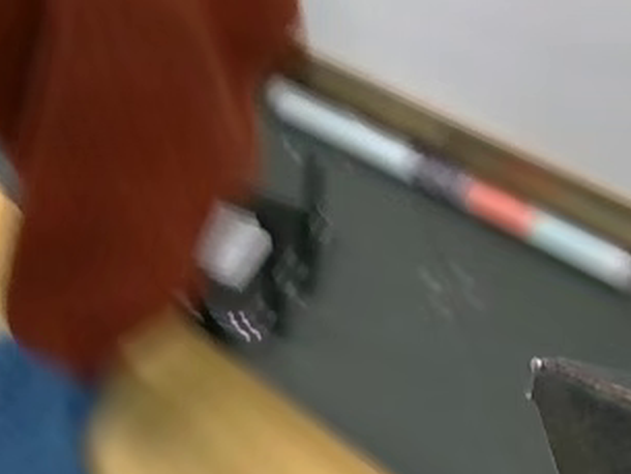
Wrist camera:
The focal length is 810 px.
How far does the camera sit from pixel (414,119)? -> The camera is 123.1 centimetres from pixel (414,119).
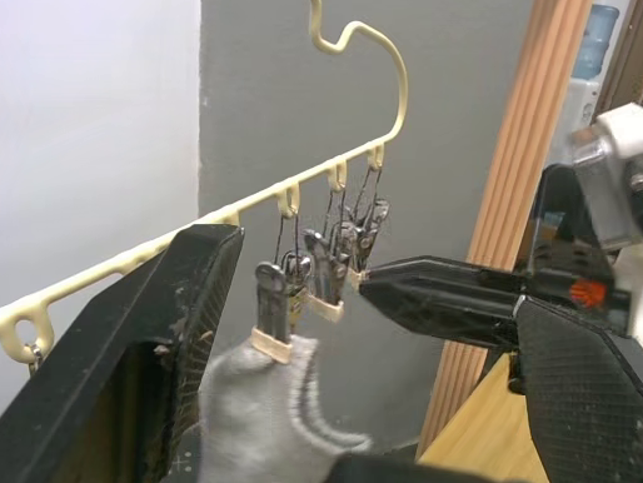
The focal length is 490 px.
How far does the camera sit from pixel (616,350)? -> The camera is 7.3 centimetres from pixel (616,350).
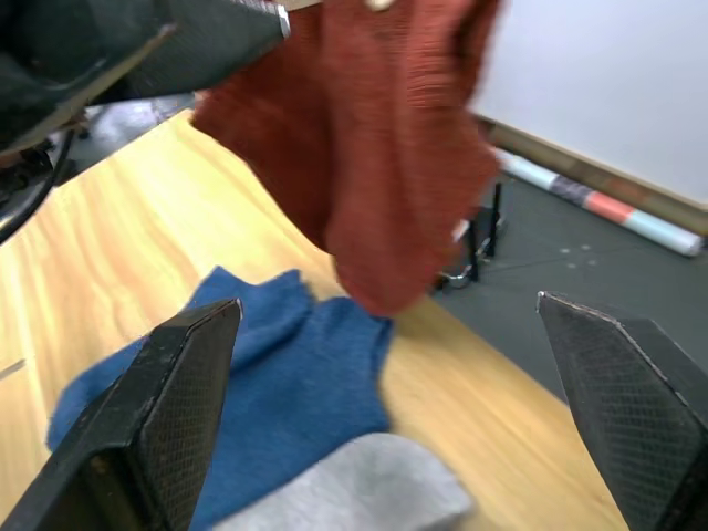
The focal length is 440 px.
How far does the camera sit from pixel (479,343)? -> The camera is 24.8 centimetres from pixel (479,343).
